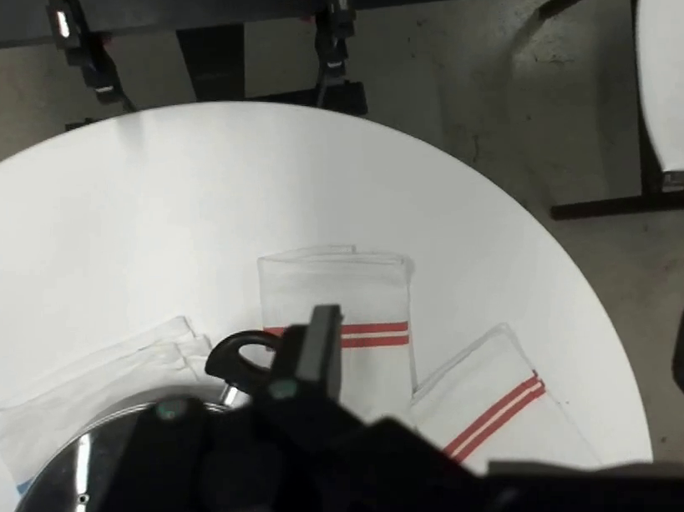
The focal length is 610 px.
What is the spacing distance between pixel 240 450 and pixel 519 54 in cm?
146.2

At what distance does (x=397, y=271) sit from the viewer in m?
0.66

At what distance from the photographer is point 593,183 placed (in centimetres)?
143.0

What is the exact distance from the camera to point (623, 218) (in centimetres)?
143.6

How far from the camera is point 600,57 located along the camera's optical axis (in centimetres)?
143.8

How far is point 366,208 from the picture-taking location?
66.0 centimetres

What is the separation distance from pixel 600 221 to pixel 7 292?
1246mm

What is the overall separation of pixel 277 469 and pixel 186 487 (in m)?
0.03

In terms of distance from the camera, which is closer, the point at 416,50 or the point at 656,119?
the point at 656,119

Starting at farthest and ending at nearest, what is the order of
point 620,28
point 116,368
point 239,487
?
point 620,28 > point 116,368 > point 239,487

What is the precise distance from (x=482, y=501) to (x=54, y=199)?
2.085 feet

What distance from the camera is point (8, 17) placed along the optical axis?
0.49 m

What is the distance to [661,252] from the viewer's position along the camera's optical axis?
1447mm

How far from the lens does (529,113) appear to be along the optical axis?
1.41 metres

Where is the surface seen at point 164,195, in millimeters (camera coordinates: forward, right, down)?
(644, -180, -62)

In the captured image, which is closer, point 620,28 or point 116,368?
point 116,368

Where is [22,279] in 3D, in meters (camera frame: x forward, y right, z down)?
(0.629, -0.311, 0.023)

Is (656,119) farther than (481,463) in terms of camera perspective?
Yes

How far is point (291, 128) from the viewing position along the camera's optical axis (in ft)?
2.15

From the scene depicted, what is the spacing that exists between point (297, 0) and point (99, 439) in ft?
1.33

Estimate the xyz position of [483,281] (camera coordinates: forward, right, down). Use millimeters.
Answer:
(668, 157, 28)

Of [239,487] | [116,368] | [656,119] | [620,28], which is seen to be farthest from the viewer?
[620,28]

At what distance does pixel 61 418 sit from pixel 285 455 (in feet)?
1.95
